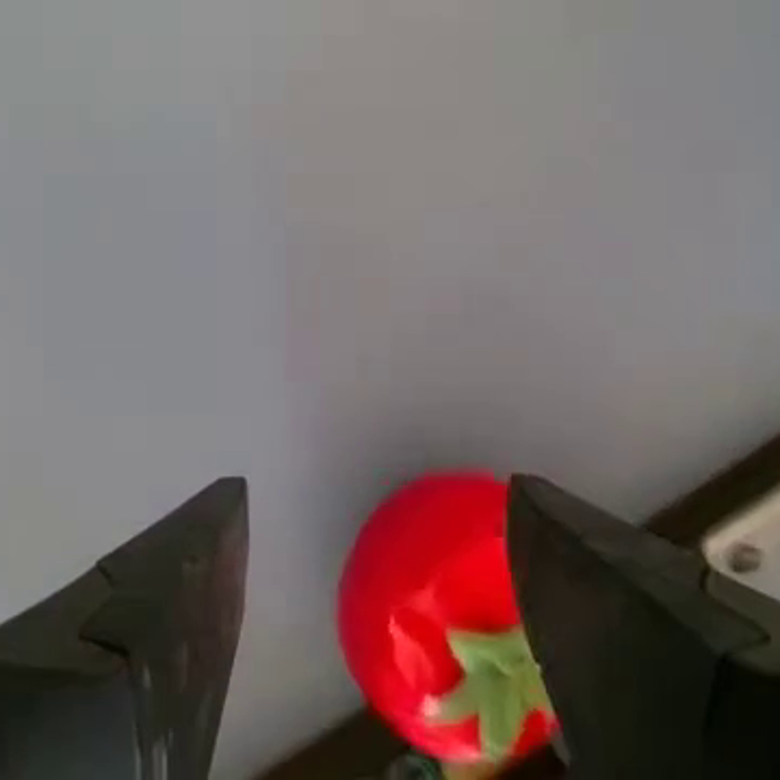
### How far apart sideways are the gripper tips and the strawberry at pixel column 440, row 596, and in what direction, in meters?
0.015 meters to the right

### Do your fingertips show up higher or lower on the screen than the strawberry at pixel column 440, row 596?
higher

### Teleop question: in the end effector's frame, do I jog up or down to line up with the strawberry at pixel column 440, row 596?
down

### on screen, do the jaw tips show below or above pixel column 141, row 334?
below

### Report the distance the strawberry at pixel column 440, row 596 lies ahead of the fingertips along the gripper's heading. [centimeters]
3.3 centimeters

